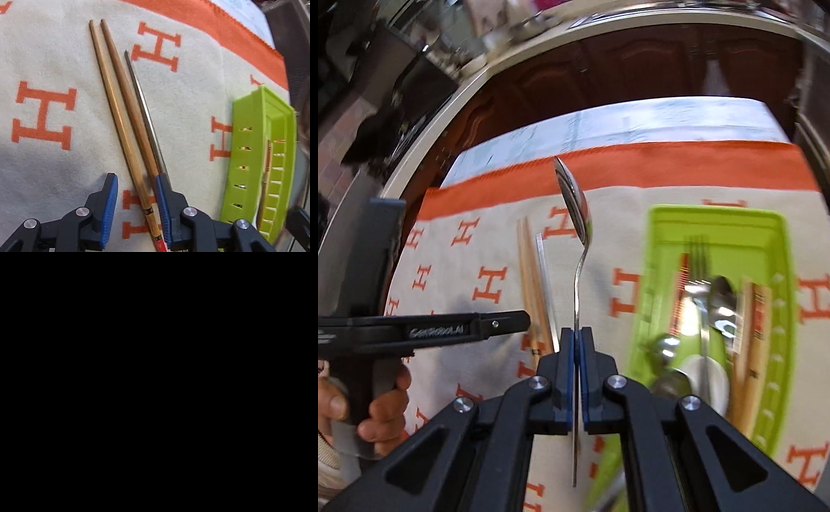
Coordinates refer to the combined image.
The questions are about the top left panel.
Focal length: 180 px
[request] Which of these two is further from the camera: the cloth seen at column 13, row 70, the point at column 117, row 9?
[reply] the point at column 117, row 9
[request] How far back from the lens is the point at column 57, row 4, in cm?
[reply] approx. 11.1 centimetres
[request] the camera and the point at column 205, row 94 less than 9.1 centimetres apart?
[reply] nope
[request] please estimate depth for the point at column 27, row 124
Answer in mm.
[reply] approx. 100 millimetres
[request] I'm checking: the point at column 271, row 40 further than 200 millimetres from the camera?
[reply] yep
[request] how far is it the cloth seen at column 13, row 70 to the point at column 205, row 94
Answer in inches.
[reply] approx. 6.9 inches
